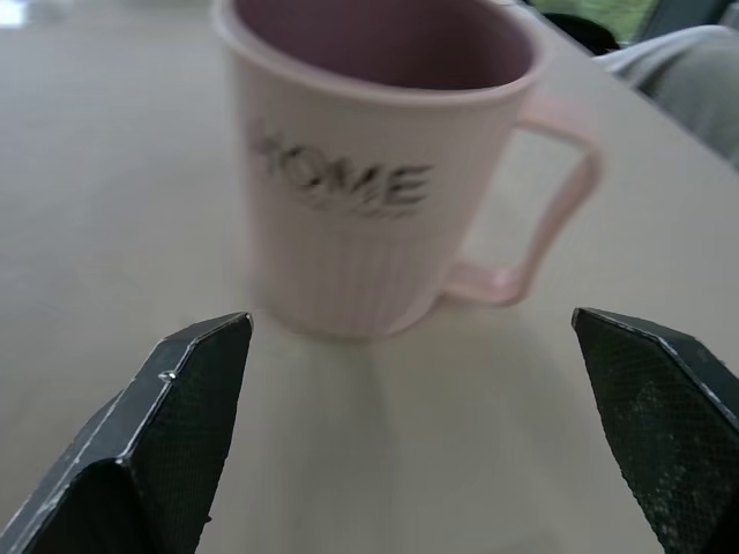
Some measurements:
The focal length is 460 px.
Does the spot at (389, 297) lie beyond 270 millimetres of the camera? No
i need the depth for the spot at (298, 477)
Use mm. 135
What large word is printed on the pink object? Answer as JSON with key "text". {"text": "HOME"}
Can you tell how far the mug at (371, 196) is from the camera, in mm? 111
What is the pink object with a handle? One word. Mug
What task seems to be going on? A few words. Reaching to grasp a mug
